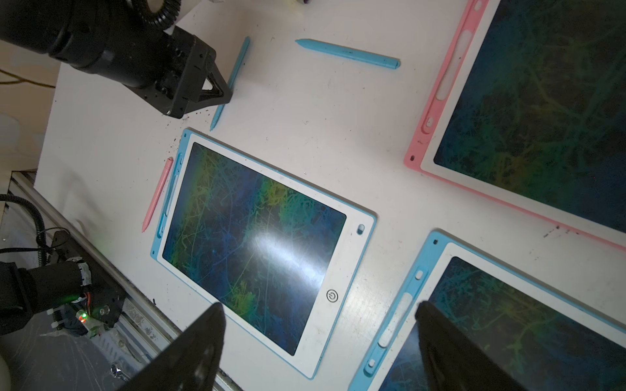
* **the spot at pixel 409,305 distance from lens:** 8.4 inches.
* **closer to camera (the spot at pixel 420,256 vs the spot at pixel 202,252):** The spot at pixel 420,256.
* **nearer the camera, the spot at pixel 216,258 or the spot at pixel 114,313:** The spot at pixel 216,258.
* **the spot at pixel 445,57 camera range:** 8.1 inches.
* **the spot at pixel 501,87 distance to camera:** 7.4 inches.
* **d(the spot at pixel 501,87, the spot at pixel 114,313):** 22.9 inches.
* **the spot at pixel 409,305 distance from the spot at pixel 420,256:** 1.8 inches.
